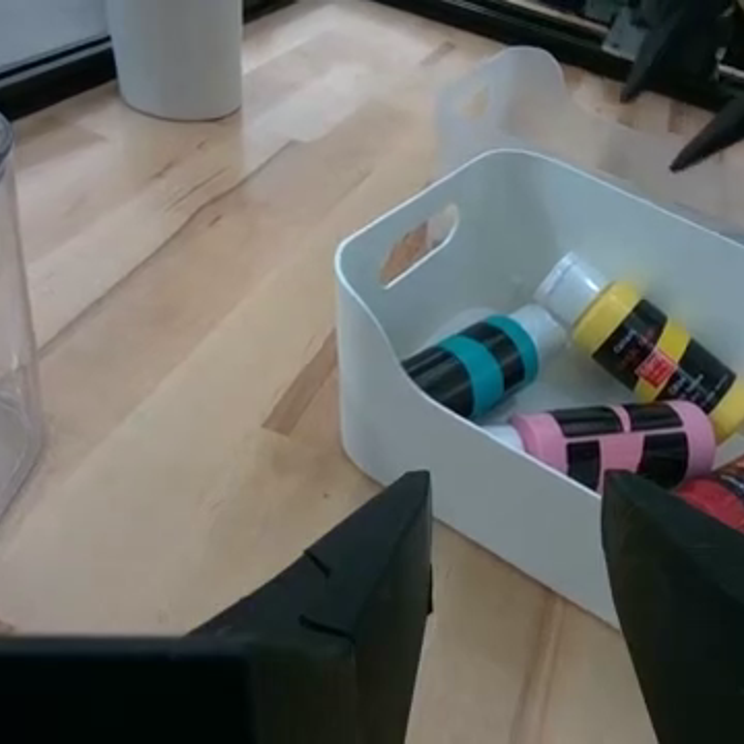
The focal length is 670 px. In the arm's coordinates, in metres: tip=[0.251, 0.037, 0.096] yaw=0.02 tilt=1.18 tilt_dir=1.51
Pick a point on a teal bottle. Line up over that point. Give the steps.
Teal bottle: pixel (486, 366)
Going straight down, the gripper lands at: (417, 737)
Offset right in the picture ≈ 0.015 m
Offset up in the picture ≈ 0.121 m
Picture right, in the arm's axes = (cos(yaw), sin(yaw)) = (cos(0.02), sin(0.02)) = (1.000, 0.020)
Picture up, in the arm's axes = (-sin(yaw), cos(yaw)) = (-0.020, 1.000)
Move = offset right * picture right + offset up * picture up = 0.015 * (1.000, 0.020) + 0.121 * (-0.020, 1.000) = (0.013, 0.121) m
New position = tip + move = (0.251, 0.037) + (0.013, 0.121) = (0.264, 0.158) m
Distance to move = sqrt(0.013^2 + 0.121^2) = 0.122 m
Lined up to begin with (within 0.02 m)? 0.122 >= 0.02, so no
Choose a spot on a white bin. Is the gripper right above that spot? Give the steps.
White bin: pixel (476, 445)
Going straight down, the gripper lands at: (417, 737)
Offset right in the picture ≈ 0.006 m
Offset up in the picture ≈ 0.064 m
Picture right, in the arm's axes = (cos(yaw), sin(yaw)) = (cos(0.02), sin(0.02)) = (1.000, 0.020)
Picture up, in the arm's axes = (-sin(yaw), cos(yaw)) = (-0.020, 1.000)
Move = offset right * picture right + offset up * picture up = 0.006 * (1.000, 0.020) + 0.064 * (-0.020, 1.000) = (0.005, 0.064) m
New position = tip + move = (0.251, 0.037) + (0.005, 0.064) = (0.256, 0.101) m
Distance to move = sqrt(0.005^2 + 0.064^2) = 0.064 m
Lined up (within 0.02 m)? 0.064 >= 0.02, so no
